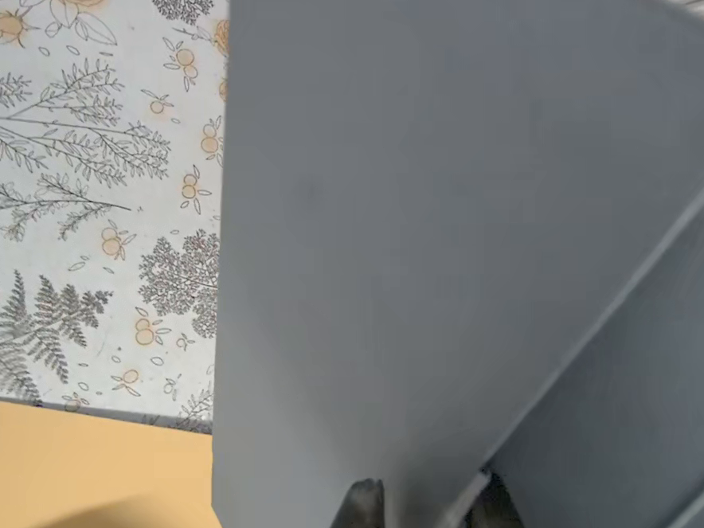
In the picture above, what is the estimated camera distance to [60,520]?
35.5cm

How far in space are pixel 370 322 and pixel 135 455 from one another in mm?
324

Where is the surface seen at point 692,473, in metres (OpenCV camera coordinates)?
(0.044, 0.025, 0.067)

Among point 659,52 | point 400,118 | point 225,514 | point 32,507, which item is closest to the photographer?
point 659,52

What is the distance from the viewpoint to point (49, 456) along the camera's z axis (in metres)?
0.352

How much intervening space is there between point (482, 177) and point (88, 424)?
0.353 m

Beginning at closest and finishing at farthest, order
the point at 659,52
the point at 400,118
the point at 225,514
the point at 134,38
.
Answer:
the point at 659,52
the point at 400,118
the point at 225,514
the point at 134,38

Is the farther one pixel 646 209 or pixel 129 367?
pixel 129 367

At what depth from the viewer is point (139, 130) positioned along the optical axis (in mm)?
376

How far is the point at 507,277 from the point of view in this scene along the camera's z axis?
0.254 ft

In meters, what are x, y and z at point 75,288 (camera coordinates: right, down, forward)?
(-0.166, 0.011, 0.358)

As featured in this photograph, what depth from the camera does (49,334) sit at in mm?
351

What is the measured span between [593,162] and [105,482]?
37.8 centimetres

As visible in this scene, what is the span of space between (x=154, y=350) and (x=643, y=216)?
1.220 feet

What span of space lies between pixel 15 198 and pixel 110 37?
0.112 meters

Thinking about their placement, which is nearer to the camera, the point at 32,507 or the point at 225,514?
the point at 225,514

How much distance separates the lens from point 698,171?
0.055 meters

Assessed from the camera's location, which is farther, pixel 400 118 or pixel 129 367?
pixel 129 367

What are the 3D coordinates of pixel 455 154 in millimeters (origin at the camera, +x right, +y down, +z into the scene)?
(16, -15, 77)

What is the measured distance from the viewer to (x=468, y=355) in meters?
0.087

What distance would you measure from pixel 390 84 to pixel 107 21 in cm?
34.7

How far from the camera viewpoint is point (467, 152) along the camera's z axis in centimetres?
7.5

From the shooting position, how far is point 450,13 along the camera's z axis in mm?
71
